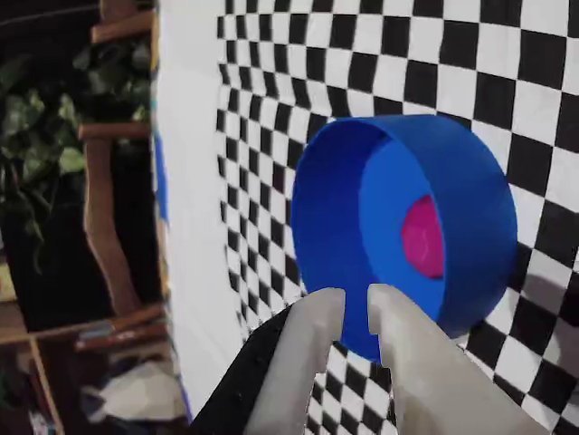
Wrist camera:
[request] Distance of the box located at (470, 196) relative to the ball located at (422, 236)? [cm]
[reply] 4.4 cm
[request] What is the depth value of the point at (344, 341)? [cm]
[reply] 21.6 cm
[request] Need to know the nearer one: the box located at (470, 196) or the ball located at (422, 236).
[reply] the box
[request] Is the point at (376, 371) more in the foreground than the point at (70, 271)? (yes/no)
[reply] yes
